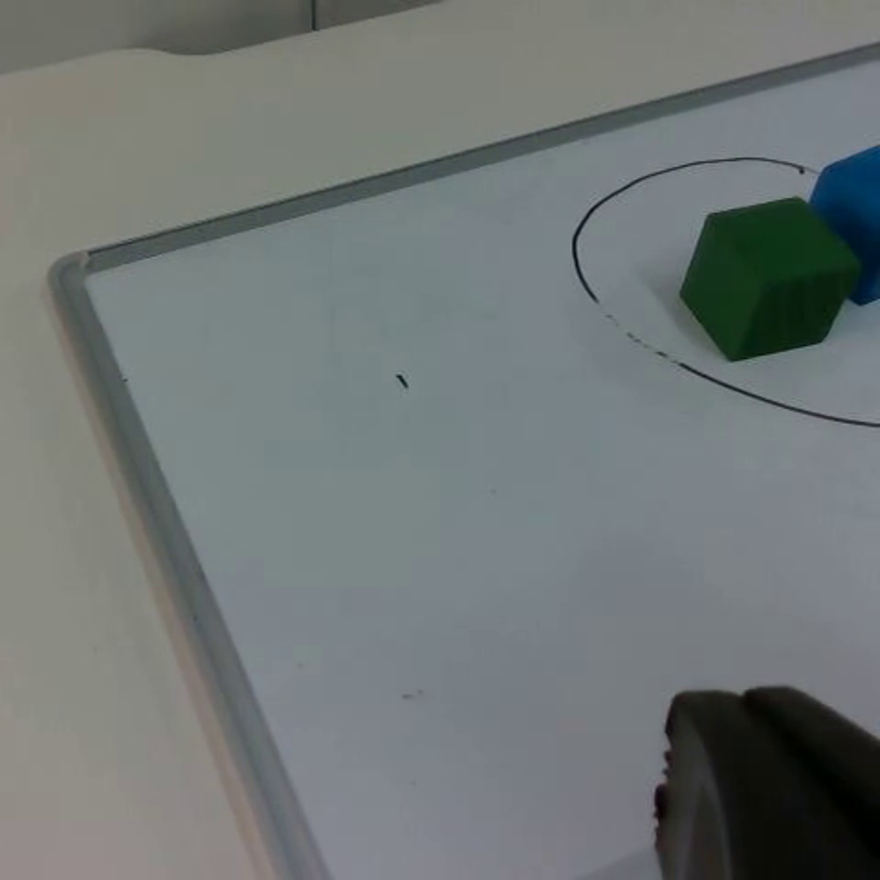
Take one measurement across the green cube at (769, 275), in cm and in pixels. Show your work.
Physical span ≈ 6.7 cm
Opposite edges: (755, 205), (785, 349)
Span in the image = √((785 − 755)² + (349 − 205)²) = 147 px
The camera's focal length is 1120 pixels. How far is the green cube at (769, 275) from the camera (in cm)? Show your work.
Distance = focal length × physical span ÷ span in the image = 1120 × 6.7 ÷ 147 = 51.0 cm
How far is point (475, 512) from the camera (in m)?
0.474
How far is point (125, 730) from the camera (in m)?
0.412
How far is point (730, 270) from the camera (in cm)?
50.9
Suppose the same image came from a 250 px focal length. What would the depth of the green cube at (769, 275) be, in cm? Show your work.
Distance = focal length × physical span ÷ span in the image = 250 × 6.7 ÷ 147 = 11.4 cm
